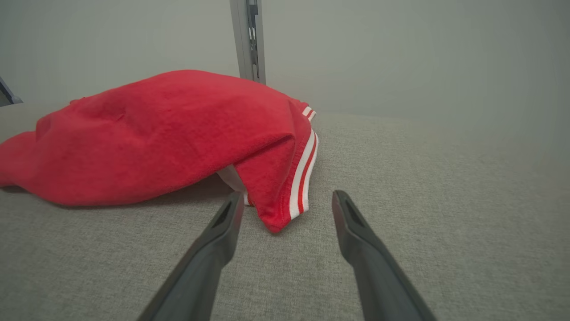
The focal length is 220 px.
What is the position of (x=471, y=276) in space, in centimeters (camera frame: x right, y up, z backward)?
(12.7, -6.7, -14.3)

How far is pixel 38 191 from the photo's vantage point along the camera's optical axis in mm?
177

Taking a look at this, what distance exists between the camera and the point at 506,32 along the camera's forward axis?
0.434m

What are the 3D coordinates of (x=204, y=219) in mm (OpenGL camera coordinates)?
(-62, -32, -169)

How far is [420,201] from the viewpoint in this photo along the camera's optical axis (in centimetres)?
19.3

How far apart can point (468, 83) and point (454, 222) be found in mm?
519

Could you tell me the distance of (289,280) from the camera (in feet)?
0.452

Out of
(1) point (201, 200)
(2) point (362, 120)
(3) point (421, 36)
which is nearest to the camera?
(1) point (201, 200)

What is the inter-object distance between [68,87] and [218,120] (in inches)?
37.27

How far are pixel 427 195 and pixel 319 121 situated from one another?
17.7cm

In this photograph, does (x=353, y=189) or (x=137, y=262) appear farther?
(x=353, y=189)

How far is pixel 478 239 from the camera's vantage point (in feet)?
0.542

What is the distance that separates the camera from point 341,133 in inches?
11.54

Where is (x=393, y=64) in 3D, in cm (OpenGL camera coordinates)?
(26.1, 27.2, -52.1)

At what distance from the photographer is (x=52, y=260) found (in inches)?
5.70

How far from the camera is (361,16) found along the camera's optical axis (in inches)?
18.74

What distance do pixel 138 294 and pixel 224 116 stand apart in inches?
4.91

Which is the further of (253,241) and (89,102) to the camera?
(89,102)

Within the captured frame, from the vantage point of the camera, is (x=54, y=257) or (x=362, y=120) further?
(x=362, y=120)

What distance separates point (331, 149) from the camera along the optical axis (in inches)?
10.00

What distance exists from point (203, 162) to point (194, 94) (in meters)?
0.051

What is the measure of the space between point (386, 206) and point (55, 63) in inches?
41.13

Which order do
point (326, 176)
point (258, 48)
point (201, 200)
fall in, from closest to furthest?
point (201, 200)
point (326, 176)
point (258, 48)
